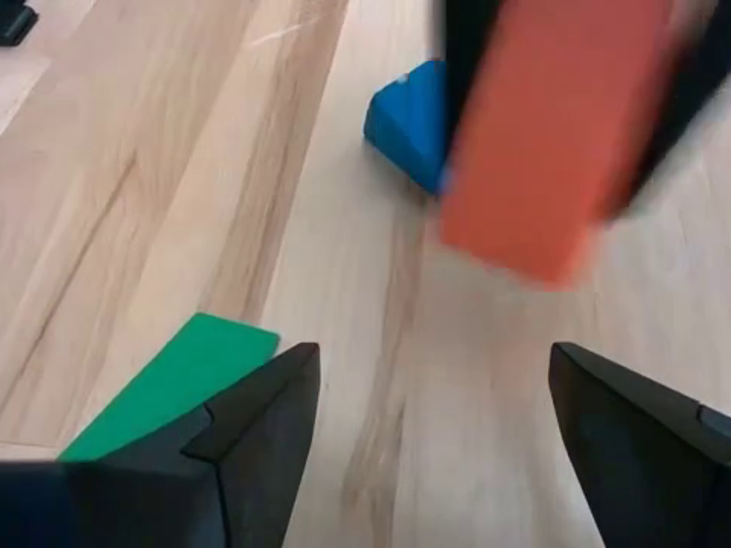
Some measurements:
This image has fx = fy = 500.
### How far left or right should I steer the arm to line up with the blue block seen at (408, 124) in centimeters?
left: 0.4 centimeters

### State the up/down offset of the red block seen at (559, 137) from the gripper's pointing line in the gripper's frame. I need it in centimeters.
up: 4.8 centimeters

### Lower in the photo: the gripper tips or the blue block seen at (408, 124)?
the gripper tips

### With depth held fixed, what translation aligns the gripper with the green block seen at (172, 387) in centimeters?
left: 6.9 centimeters, down: 2.0 centimeters

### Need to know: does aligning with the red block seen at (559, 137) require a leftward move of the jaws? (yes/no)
no

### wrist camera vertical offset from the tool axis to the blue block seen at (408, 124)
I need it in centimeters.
up: 4.5 centimeters

